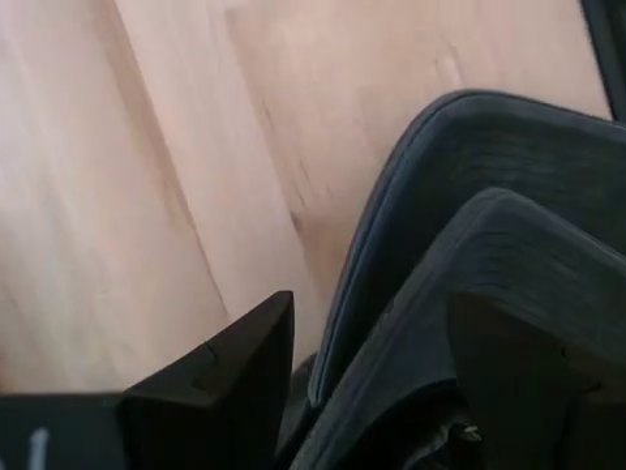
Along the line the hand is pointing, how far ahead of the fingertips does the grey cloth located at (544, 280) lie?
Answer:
~7.5 centimeters
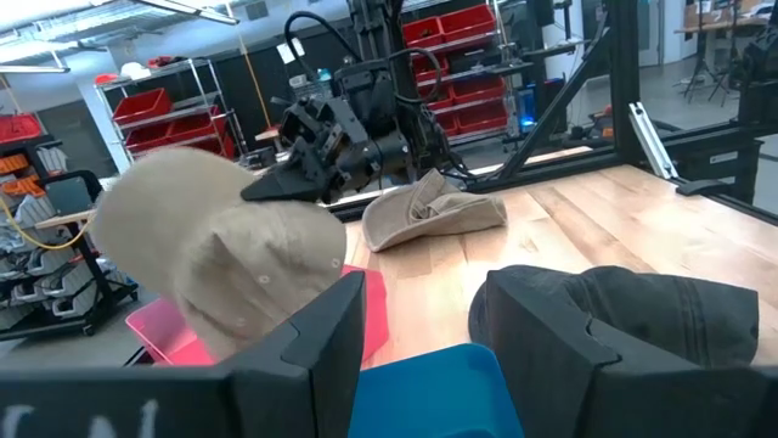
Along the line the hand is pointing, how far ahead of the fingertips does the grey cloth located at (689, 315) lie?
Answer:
~14.6 centimeters
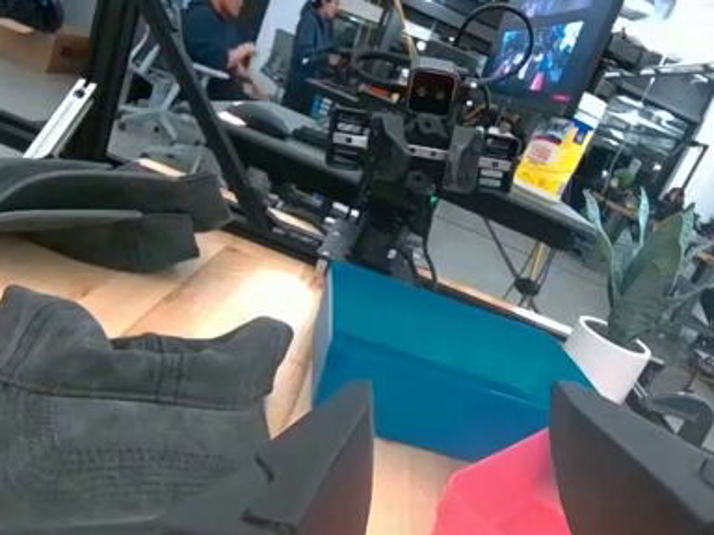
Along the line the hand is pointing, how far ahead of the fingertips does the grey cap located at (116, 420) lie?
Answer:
~16.9 centimeters
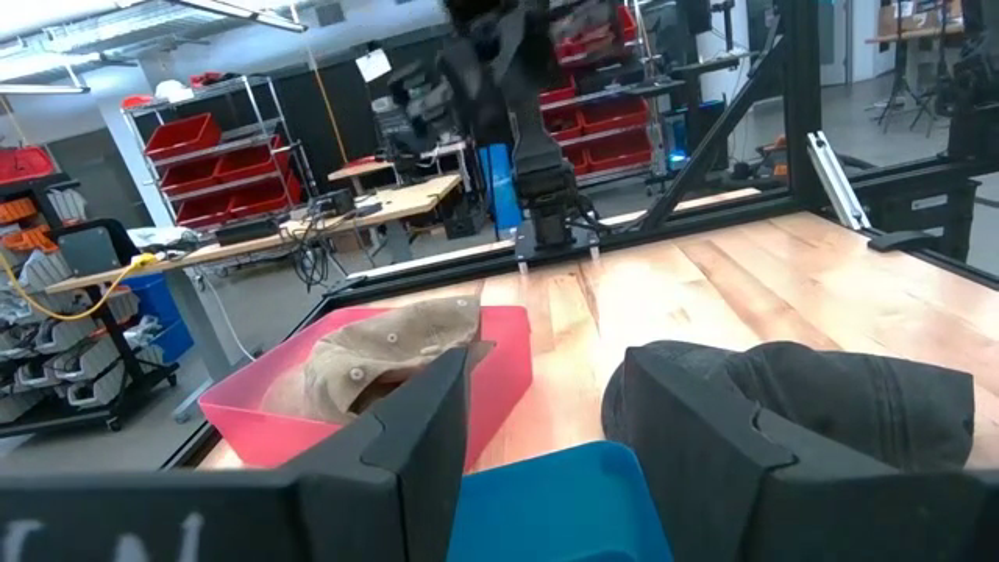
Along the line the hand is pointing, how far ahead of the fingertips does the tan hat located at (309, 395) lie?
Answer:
~22.6 centimeters
